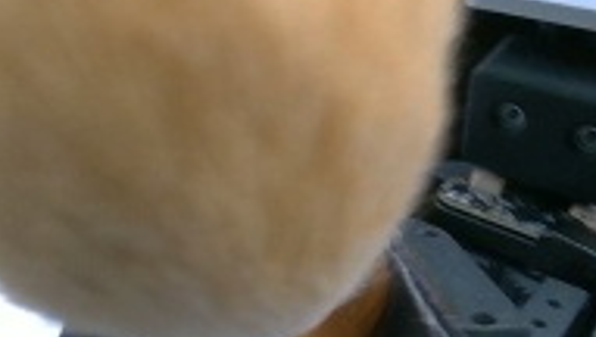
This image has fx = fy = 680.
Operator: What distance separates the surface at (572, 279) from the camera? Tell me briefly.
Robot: The distance between the lens and the surface at (572, 279) is 16.8 centimeters.
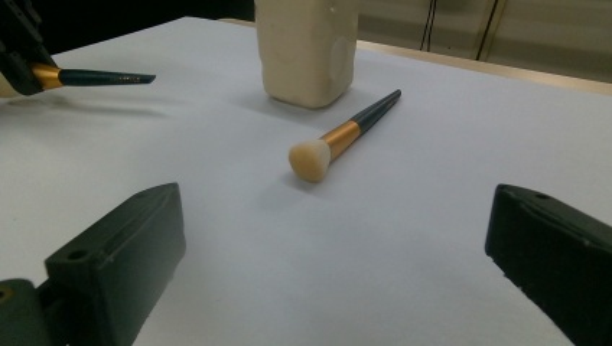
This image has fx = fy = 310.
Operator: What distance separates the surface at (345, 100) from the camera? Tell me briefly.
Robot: The distance between the lens and the surface at (345, 100) is 33.7 centimeters.
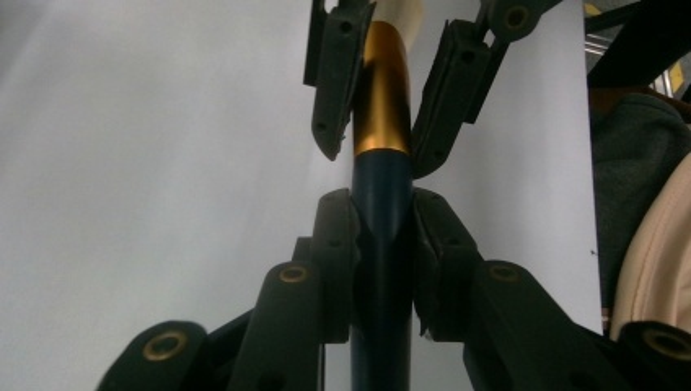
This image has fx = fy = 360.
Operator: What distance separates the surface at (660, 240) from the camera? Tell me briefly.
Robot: The distance between the lens and the surface at (660, 240) is 21.2 centimeters.
